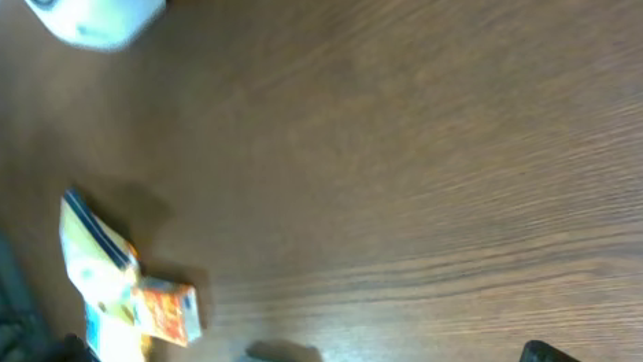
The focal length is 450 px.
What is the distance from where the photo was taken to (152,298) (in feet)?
1.386

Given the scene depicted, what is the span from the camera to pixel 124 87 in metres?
0.409

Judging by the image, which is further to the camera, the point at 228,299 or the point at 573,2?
the point at 228,299

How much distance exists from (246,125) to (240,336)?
201 mm

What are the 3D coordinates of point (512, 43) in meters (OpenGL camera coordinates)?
(0.099, 0.072, -0.238)

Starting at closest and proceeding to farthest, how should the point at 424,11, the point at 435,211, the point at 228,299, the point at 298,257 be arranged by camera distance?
the point at 424,11, the point at 435,211, the point at 298,257, the point at 228,299

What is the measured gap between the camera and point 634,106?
0.715 ft

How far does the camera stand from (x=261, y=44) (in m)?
0.319

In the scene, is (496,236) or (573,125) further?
(496,236)

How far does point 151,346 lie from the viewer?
0.497m

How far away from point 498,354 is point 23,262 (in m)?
0.646

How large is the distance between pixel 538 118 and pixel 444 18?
7.4 centimetres

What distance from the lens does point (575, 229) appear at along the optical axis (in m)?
0.243

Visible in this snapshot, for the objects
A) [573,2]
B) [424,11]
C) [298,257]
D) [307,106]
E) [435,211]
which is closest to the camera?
[573,2]

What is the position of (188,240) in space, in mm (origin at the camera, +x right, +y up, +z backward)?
(-126, -57, -415)

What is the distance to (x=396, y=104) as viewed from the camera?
10.96 inches

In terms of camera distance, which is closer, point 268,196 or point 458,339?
point 458,339

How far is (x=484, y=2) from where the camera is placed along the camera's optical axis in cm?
24.0

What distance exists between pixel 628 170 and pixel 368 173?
0.142 meters

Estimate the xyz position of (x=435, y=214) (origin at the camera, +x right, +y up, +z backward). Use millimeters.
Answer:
(71, -21, -282)

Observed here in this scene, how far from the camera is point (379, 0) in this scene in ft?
0.883

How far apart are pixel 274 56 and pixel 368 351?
0.229 meters

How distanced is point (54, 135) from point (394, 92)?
0.412m
